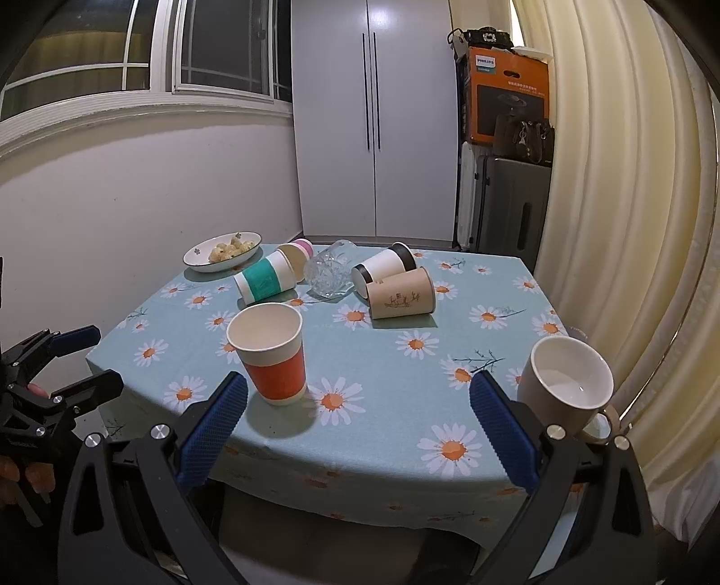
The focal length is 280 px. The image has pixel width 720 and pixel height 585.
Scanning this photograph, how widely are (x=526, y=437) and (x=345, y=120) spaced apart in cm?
173.8

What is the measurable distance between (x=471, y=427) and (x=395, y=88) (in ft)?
5.482

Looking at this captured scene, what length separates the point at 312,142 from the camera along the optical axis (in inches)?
59.35

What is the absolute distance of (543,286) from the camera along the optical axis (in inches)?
42.45

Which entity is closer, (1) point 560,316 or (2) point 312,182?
(1) point 560,316

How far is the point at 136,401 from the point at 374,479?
1.116 ft

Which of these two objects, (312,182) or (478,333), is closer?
(478,333)

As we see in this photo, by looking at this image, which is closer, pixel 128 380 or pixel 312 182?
pixel 128 380

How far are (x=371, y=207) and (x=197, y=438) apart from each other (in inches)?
67.67

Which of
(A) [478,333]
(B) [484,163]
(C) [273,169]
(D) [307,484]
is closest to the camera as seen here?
(D) [307,484]

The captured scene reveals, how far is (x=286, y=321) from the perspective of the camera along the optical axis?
0.882 ft

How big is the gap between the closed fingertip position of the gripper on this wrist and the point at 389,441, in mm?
143

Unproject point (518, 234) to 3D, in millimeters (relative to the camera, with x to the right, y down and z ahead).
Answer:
(721, -290, 1063)

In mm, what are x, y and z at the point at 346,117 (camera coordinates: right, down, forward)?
(-63, -1077, 1388)

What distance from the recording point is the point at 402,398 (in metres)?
0.275

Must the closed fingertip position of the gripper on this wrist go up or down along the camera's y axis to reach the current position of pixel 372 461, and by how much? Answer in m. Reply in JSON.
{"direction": "down", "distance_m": 0.107}

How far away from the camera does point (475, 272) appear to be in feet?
1.664

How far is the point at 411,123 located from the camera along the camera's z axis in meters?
1.337

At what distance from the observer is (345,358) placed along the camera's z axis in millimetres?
332

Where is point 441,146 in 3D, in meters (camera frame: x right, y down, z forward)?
(0.488, -0.886, 1.373)

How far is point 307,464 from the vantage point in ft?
0.725

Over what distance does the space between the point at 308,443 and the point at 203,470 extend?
7.32 inches

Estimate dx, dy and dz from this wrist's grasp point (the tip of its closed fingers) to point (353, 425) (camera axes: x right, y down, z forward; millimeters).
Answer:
(-4, 86, 121)

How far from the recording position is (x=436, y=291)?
0.456 meters

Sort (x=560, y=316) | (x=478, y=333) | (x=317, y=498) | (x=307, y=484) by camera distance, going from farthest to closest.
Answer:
(x=560, y=316) → (x=478, y=333) → (x=317, y=498) → (x=307, y=484)

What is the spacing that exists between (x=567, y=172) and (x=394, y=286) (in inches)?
42.13

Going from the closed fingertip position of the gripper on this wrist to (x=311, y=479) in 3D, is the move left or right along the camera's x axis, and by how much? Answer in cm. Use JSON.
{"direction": "left", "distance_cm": 4.8}
